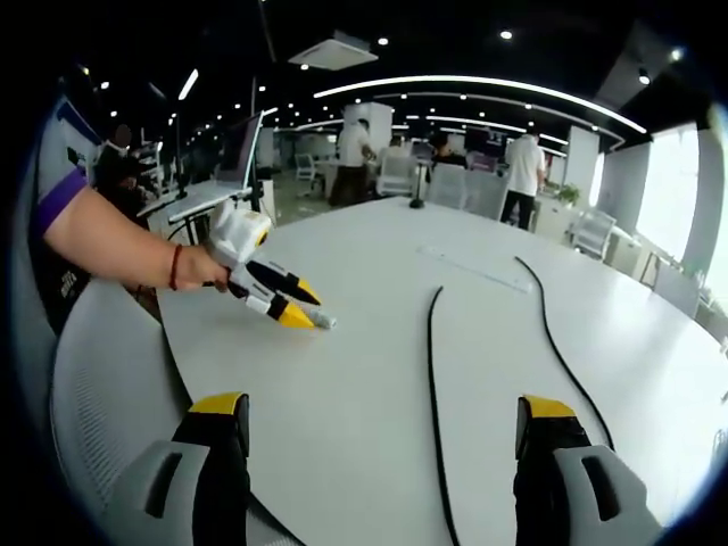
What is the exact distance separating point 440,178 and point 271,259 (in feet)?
3.539

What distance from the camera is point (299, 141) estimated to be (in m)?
4.893

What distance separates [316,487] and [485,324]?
34.4 cm

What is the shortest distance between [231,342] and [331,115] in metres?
6.155

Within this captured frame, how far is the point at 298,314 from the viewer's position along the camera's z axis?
0.314m

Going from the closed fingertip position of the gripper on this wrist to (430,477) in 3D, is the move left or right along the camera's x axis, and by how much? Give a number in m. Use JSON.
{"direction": "right", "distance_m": 0.050}

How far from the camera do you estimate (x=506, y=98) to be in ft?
11.041

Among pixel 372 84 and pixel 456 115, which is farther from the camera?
pixel 456 115

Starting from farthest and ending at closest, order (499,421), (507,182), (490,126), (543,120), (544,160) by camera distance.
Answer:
(490,126) → (543,120) → (544,160) → (507,182) → (499,421)

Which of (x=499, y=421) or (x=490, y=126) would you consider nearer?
(x=499, y=421)

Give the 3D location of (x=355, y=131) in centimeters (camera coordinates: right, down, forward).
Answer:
(-28.3, -237.5, 323.2)

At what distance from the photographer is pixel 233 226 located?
0.241 meters

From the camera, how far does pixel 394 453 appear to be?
0.196m

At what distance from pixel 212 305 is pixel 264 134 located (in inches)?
240.58

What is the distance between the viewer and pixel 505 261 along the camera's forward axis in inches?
23.94

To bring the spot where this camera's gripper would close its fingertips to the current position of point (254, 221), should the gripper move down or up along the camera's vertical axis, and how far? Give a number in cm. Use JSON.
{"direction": "up", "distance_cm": 13.5}

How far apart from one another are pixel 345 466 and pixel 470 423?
143mm

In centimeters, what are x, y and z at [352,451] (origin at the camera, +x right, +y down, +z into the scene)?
(-2.1, 16.6, 19.7)

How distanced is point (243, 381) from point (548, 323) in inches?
20.44

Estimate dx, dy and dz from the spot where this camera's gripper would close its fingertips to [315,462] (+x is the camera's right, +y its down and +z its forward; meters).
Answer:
(-0.060, 0.111, 0.056)

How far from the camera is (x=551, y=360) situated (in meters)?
0.296

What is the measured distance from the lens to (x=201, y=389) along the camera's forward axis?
0.752 feet

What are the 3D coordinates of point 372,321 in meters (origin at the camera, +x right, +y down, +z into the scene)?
(-0.002, 0.059, 0.373)

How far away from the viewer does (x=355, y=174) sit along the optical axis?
3.580 metres

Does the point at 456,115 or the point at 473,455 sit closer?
the point at 473,455

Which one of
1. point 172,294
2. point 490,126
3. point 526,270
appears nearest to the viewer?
point 172,294

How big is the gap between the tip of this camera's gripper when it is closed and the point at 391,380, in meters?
0.164
